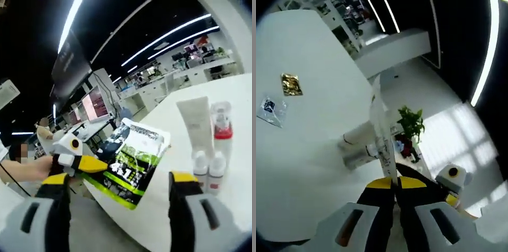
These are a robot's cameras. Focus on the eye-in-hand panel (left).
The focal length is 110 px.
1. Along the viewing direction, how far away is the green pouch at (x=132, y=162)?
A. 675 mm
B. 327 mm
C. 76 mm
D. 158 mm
D
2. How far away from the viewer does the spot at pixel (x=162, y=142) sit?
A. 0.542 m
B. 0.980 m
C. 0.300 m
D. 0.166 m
D
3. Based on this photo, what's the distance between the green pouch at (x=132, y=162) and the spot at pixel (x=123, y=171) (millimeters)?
20 mm
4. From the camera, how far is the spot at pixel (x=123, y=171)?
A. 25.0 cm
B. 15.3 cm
B
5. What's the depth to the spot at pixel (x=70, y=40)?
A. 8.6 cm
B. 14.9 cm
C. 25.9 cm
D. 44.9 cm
D
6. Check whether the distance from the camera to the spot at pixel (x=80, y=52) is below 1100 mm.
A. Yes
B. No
A
